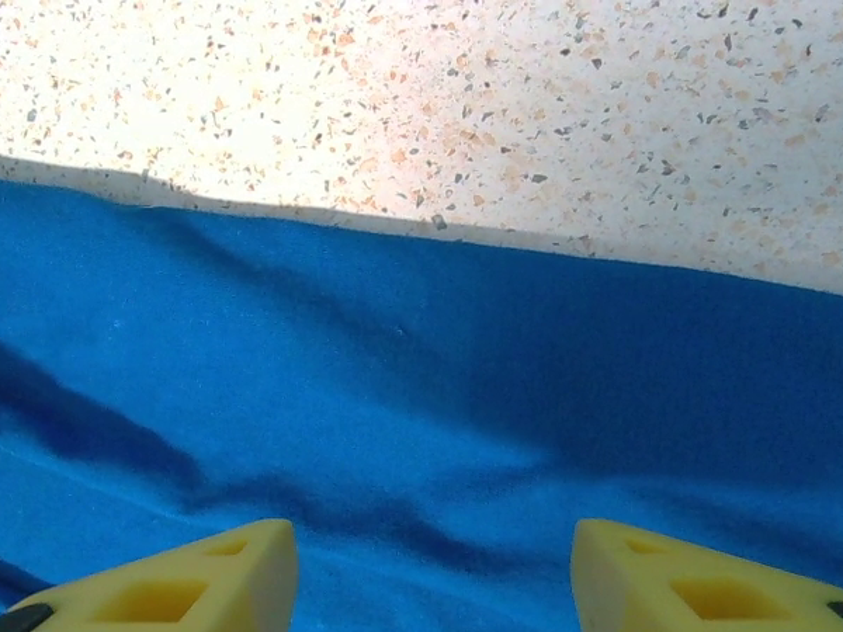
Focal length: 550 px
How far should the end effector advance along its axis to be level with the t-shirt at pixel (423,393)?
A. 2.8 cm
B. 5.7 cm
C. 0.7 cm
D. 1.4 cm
B
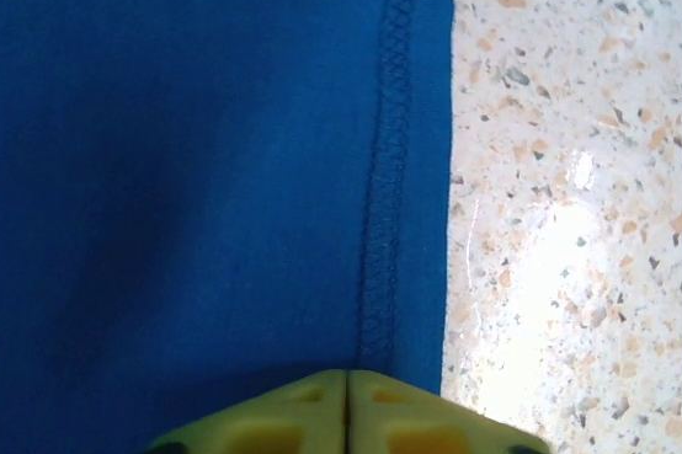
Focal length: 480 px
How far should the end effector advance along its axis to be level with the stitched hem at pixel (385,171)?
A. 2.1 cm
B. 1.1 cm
A
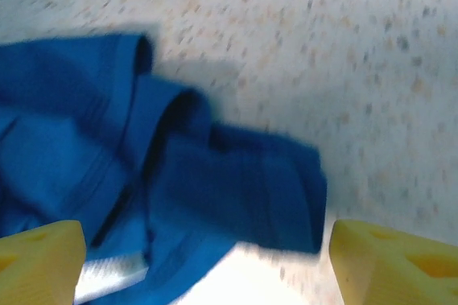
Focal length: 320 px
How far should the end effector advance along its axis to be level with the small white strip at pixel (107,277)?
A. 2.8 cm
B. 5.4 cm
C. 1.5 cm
C
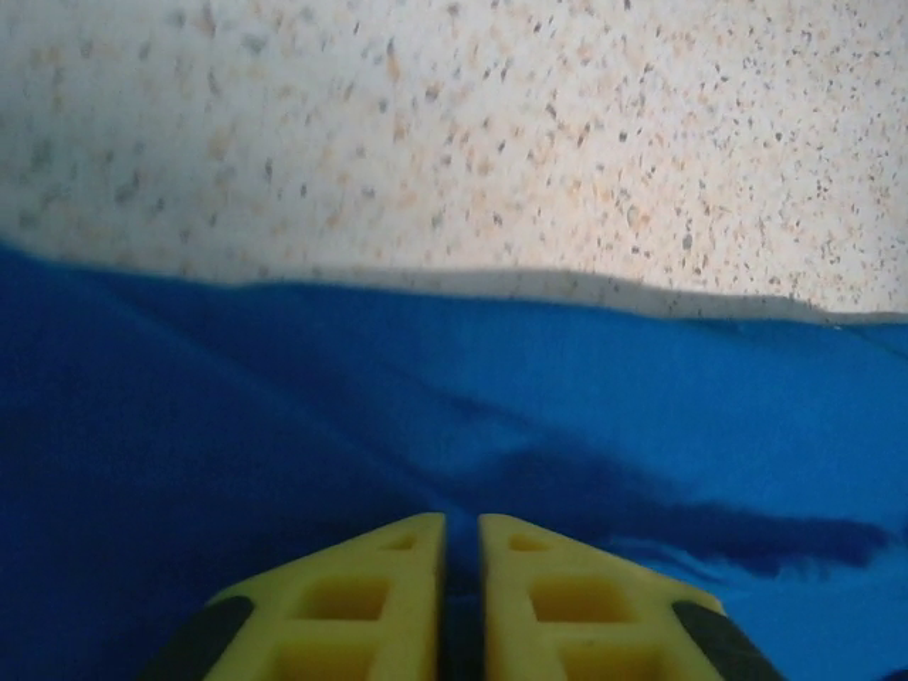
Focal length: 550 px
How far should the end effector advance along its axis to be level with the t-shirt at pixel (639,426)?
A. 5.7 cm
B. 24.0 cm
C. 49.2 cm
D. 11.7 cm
A
